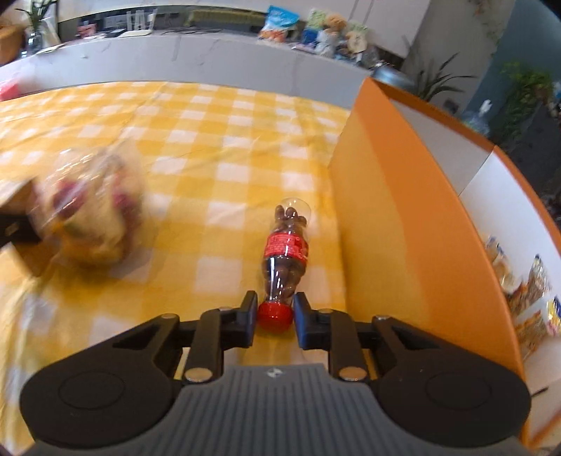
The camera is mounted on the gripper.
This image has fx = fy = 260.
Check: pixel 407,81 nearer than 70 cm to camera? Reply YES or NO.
NO
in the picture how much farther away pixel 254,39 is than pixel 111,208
Roughly 111 cm farther from the camera.
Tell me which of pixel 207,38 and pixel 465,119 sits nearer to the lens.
The closer one is pixel 207,38.
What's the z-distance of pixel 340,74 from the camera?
The depth is 132 cm.
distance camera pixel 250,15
121 cm from the camera.
